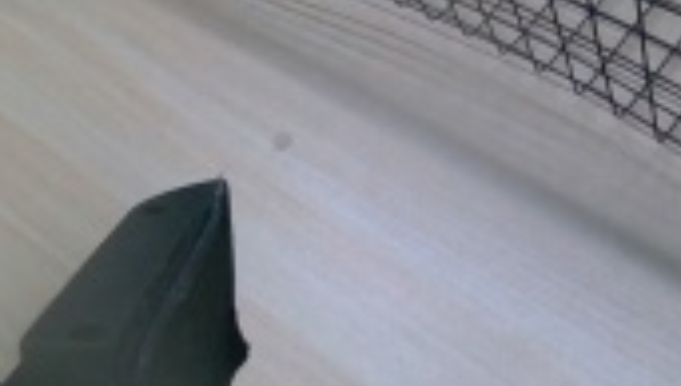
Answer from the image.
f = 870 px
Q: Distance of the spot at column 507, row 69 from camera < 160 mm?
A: no
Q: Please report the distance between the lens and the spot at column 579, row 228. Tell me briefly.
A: The spot at column 579, row 228 sits about 209 mm away.
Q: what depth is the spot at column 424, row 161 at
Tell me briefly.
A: 235 mm or so.
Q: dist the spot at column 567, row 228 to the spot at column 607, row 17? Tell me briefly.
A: My estimate is 65 mm.
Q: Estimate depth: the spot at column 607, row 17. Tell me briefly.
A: Approximately 234 mm.
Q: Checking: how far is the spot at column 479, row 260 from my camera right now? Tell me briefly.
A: About 215 mm from the camera.
